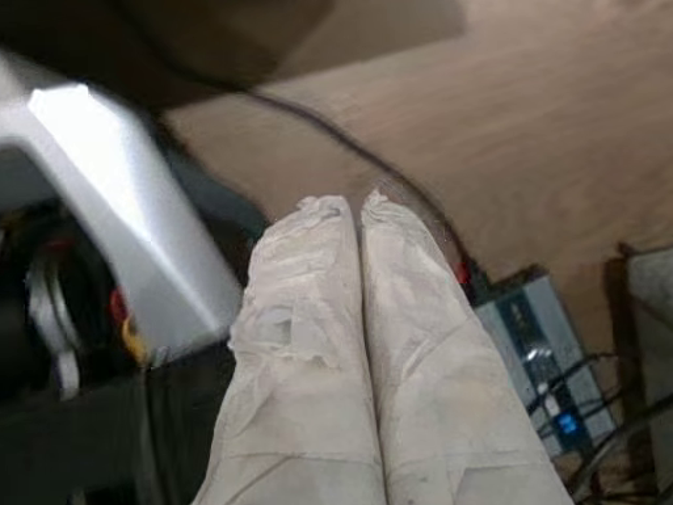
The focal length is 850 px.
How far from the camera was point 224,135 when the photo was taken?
0.976 m

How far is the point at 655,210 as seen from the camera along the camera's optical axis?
0.973m

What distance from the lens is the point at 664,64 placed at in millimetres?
986

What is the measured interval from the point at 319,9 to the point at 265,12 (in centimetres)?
6.3

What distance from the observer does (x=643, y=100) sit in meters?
0.983

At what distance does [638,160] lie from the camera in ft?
3.207

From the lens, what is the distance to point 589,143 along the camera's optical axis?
0.979 metres

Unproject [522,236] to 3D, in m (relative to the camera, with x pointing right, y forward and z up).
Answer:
(0.208, 0.970, 0.017)

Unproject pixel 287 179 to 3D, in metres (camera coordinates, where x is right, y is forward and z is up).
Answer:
(-0.058, 0.973, 0.084)

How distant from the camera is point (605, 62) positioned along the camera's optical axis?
38.80 inches

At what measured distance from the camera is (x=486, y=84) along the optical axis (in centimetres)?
98.4

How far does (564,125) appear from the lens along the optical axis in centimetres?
98.0

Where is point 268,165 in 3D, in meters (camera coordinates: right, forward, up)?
(-0.081, 0.974, 0.099)

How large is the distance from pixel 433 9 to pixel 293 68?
0.574 ft
